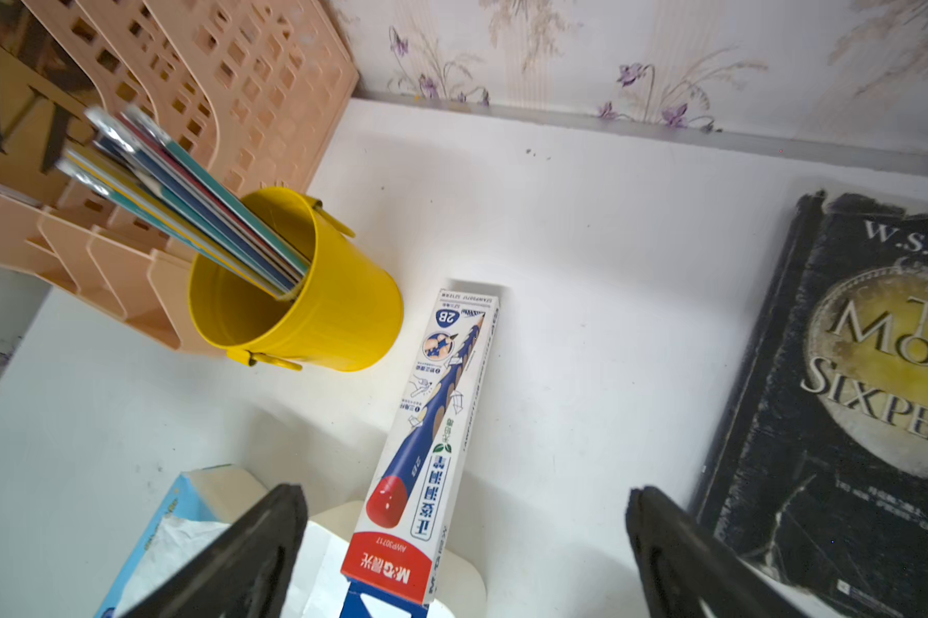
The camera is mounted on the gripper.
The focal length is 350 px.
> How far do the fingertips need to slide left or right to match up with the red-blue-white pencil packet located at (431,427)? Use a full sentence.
The left-right offset of the red-blue-white pencil packet located at (431,427) with respect to the end effector is 1.8 cm left.
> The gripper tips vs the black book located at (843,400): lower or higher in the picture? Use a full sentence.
In the picture, the gripper tips appear lower than the black book located at (843,400).
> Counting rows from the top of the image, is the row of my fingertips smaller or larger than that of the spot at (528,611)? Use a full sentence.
The row number is smaller for the fingertips.
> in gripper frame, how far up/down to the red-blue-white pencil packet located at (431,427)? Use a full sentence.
The up/down offset of the red-blue-white pencil packet located at (431,427) from the tool axis, in the tool frame, is 7.2 cm down.
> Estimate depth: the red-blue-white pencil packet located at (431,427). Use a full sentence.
The red-blue-white pencil packet located at (431,427) appears at a camera distance of 21.7 cm.
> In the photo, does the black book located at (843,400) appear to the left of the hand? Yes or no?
no
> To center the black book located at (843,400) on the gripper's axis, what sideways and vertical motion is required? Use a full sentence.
The in-plane displacement from the gripper axis to the black book located at (843,400) amounts to 21.6 cm right and 4.4 cm down.
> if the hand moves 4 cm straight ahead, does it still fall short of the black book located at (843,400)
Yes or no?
yes
